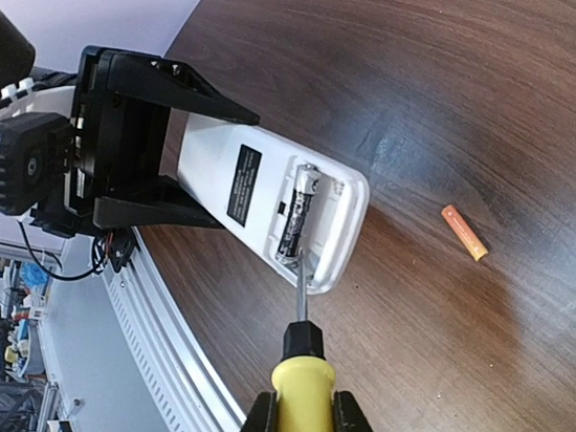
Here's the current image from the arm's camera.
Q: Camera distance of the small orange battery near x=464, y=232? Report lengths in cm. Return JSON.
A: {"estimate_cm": 21.6}
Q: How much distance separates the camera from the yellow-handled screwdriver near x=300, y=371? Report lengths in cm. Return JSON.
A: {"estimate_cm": 9.1}
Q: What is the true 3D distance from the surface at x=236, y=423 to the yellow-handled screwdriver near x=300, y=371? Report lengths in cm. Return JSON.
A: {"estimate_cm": 27.9}
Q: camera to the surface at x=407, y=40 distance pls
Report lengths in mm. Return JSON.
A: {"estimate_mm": 283}
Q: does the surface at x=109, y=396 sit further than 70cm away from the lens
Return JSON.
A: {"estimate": false}
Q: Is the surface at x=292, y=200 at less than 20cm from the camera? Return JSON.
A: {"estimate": true}
